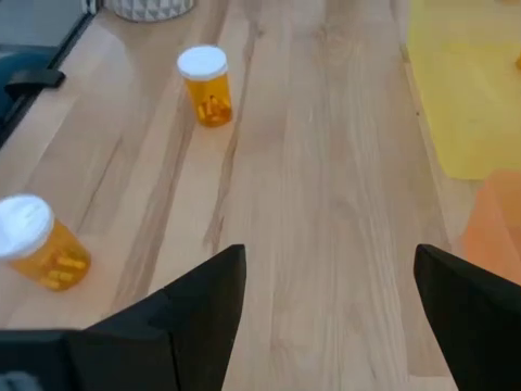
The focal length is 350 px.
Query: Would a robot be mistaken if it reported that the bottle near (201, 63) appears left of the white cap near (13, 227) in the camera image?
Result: Yes.
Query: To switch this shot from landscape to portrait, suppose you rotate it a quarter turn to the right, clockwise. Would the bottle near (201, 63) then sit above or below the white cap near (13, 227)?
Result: Below.
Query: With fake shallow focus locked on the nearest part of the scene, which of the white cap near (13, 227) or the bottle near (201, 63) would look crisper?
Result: The white cap.
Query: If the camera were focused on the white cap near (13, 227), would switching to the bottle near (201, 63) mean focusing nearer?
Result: No.
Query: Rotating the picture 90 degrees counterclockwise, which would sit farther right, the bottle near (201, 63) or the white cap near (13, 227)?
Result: The white cap.
